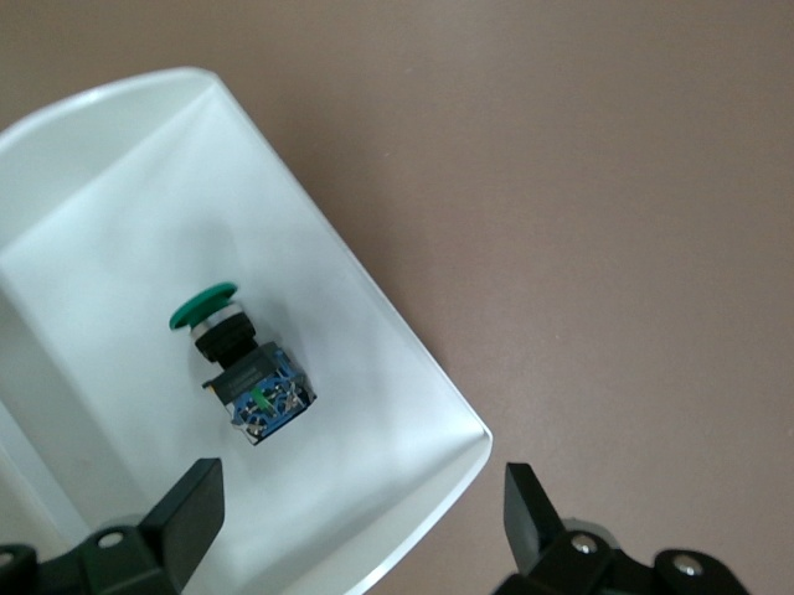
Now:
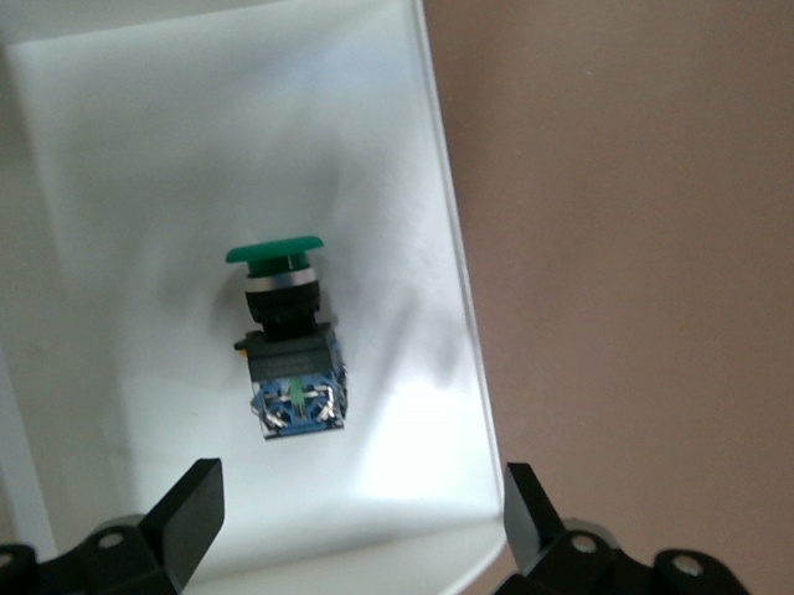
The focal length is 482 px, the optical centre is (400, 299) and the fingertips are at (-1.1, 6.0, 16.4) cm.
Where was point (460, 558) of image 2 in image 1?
[459, 477]
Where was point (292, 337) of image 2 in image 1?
[238, 359]
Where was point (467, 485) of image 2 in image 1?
[445, 418]
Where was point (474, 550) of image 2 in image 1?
[467, 463]
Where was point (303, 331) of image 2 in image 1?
[245, 351]
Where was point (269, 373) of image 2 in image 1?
[233, 393]
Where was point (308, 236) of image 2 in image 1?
[220, 283]
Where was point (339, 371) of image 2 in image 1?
[286, 369]
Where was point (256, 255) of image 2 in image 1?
[187, 313]
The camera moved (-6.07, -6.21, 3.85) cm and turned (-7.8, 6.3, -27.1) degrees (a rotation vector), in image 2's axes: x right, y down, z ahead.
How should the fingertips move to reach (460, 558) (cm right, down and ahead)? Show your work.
In image 1: (459, 477)
Lens distortion: small
Without the rotation = (459, 477) rotated by (7.8, -6.3, 27.1) degrees = (337, 403)
Disparity in y = 403 - 558 = -155 px
Pixels from centre = 403 - 299 = 104 px
Depth = (focal length × move down - pixels from centre × move ahead) / disparity = (482 × (-6.21) - 104 × 3.85) / (-155) = (-2993.22 - 400.4) / (-155) = -3393.62 / (-155) = 21.9 cm
Right of the camera ≈ 2.8 cm
Down from the camera ≈ 11.9 cm
Offset = (right, down, depth) - fingertips = (2.8, 11.9, 21.9) - (-1.1, 6.0, 16.4) = (3.9, 5.9, 5.5) cm
Between the fingers? no
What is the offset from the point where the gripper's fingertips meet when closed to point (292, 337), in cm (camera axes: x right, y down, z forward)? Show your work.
In image 1: (238, 359)
Lens distortion: small
Without the rotation = (238, 359) rotated by (7.8, -6.3, 27.1) degrees = (183, 200)
Disparity in y = 200 - 337 = -137 px
Pixels from centre = 200 - 299 = -99 px
Depth = (focal length × move down - pixels from centre × move ahead) / disparity = (482 × (-6.21) - (-99) × 3.85) / (-137) = (-2993.22 - (-381.15)) / (-137) = -2612.07 / (-137) = 19.1 cm
Right of the camera = (x - centre x) × depth / focal length = (292 - 400) × 19.1 / 482 = -4.3 cm
Down from the camera = (y - centre y) × depth / focal length = (337 - 299) × 19.1 / 482 = 1.5 cm
Offset = (right, down, depth) - fingertips = (-4.3, 1.5, 19.1) - (-1.1, 6.0, 16.4) = (-3.2, -4.5, 2.7) cm
Between the fingers? no
